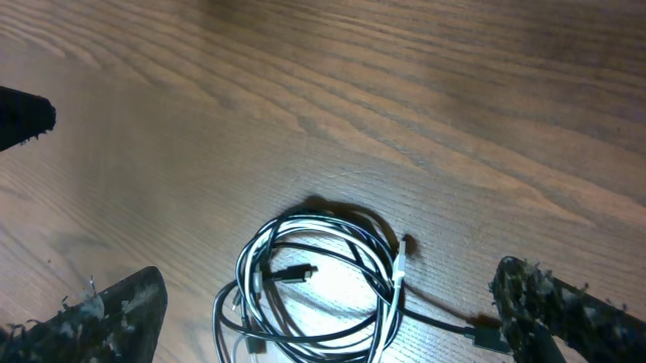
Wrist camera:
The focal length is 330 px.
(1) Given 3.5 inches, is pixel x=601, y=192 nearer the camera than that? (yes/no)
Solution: No
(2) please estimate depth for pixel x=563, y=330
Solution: Maybe 67 millimeters.
